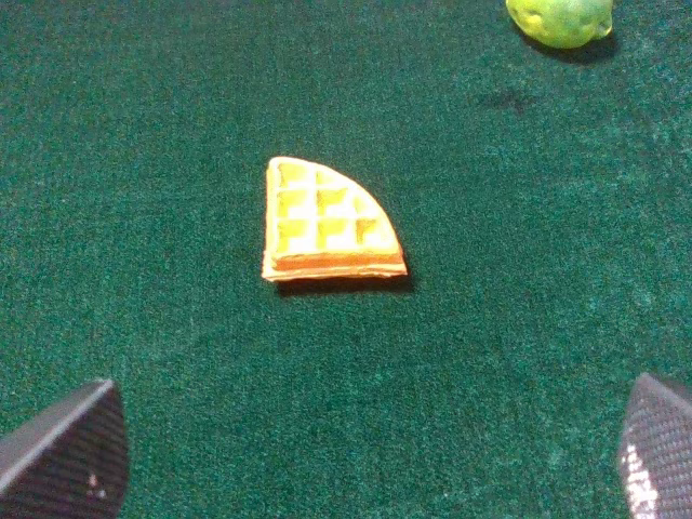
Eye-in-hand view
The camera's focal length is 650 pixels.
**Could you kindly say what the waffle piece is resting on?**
The waffle piece is resting on a dark green, fabric-like surface.

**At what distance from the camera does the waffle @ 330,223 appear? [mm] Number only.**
396

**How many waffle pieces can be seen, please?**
There is one waffle piece.

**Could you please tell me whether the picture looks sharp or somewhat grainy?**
Somewhat grainy

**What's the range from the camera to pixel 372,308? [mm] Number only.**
402

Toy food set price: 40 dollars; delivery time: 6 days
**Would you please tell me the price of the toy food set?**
40 dollars

